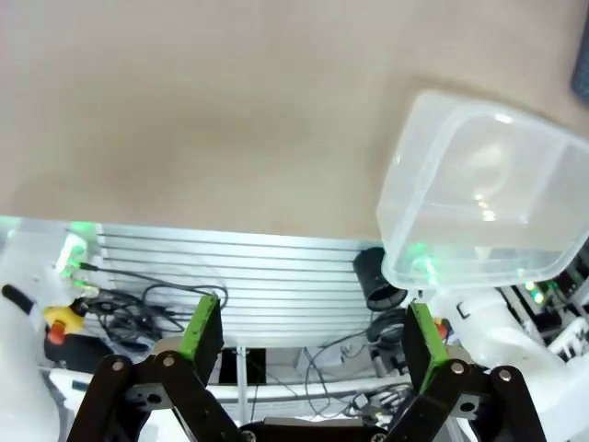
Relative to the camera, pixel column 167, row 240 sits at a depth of 22.2 in.
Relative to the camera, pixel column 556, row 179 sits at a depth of 16.2 in.
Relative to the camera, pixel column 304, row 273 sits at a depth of 26.2 in.
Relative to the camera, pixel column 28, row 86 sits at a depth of 9.5 in.
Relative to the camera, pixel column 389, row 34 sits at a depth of 10.7 in.
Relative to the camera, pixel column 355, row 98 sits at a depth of 12.2 in.
